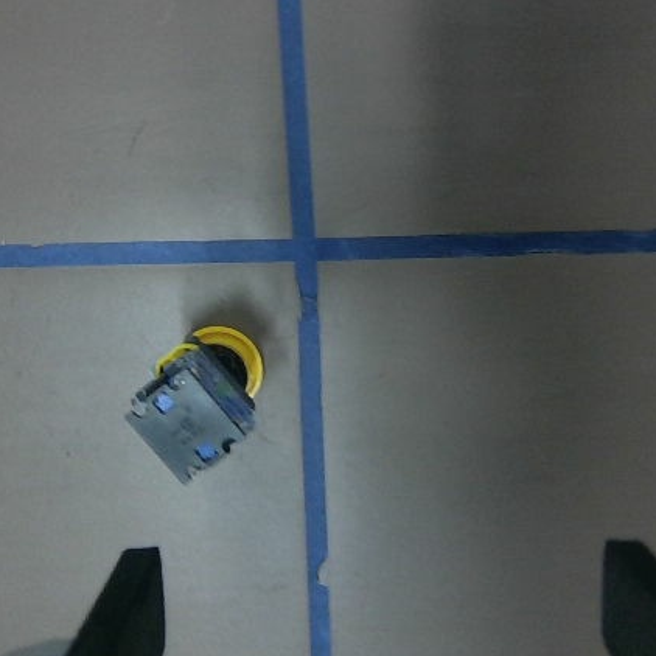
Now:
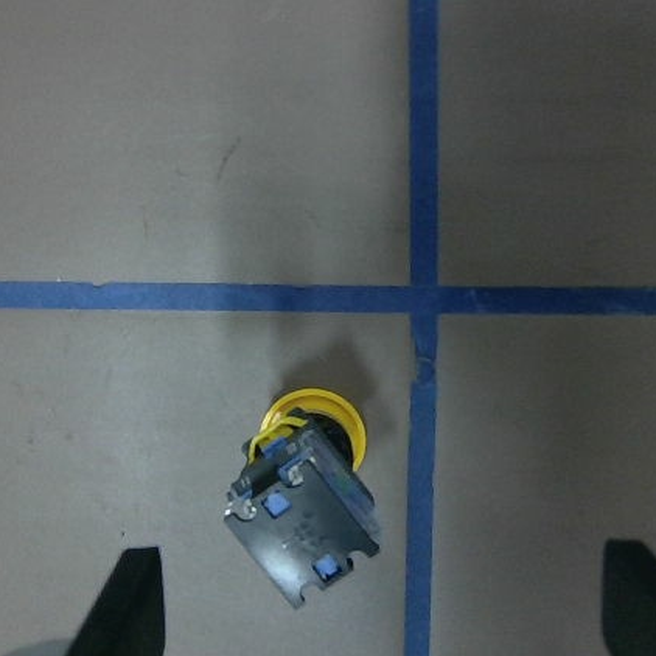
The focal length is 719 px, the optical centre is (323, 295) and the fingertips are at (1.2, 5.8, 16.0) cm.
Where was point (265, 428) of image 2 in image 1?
[169, 354]
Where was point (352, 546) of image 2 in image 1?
[225, 435]
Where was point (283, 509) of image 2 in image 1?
[170, 406]
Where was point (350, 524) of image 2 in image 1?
[223, 418]
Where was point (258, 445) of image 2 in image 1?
[162, 366]
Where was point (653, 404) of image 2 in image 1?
[499, 331]
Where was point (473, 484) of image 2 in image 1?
[354, 402]
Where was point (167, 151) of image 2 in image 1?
[86, 134]
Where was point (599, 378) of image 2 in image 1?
[453, 310]
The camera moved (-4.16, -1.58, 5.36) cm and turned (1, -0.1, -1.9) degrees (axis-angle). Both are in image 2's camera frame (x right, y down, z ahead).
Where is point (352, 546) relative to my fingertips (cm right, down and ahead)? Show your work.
Same point in image 1: (225, 435)
Lens distortion: small
Corrected for the turn = (225, 435) rotated by (-1, 0.1, 1.9) degrees = (221, 445)
Shift in x = 221 - 352 = -131 px
Pixels from centre = 221 - 323 = -102 px
Depth = (focal length * move right - pixels from centre * move ahead) / shift = (719 * (-4.16) - (-102) * 5.36) / (-131) = (-2991.04 - (-546.72)) / (-131) = -2444.32 / (-131) = 18.7 cm
Right of the camera = (x - centre x) * depth / focal length = (352 - 323) * 18.7 / 719 = 0.8 cm
Down from the camera = (y - centre y) * depth / focal length = (546 - 295) * 18.7 / 719 = 6.5 cm
From the fingertips = (right, down, depth) - fingertips = (0.8, 6.5, 18.7) - (1.2, 5.8, 16.0) = (-0.4, 0.7, 2.7) cm
Between the fingers? no
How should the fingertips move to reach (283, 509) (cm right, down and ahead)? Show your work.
Same point in image 1: (170, 406)
Lens distortion: small
Corrected for the turn = (170, 406) rotated by (-1, 0.1, 1.9) degrees = (167, 414)
Shift in x = 167 - 283 = -116 px
Pixels from centre = 167 - 323 = -156 px
Depth = (focal length * move right - pixels from centre * move ahead) / shift = (719 * (-4.16) - (-156) * 5.36) / (-116) = (-2991.04 - (-836.16)) / (-116) = -2154.88 / (-116) = 18.6 cm
Right of the camera = (x - centre x) * depth / focal length = (283 - 323) * 18.6 / 719 = -1.0 cm
Down from the camera = (y - centre y) * depth / focal length = (509 - 295) * 18.6 / 719 = 5.5 cm
From the fingertips = (right, down, depth) - fingertips = (-1.0, 5.5, 18.6) - (1.2, 5.8, 16.0) = (-2.2, -0.3, 2.6) cm
Between the fingers? no
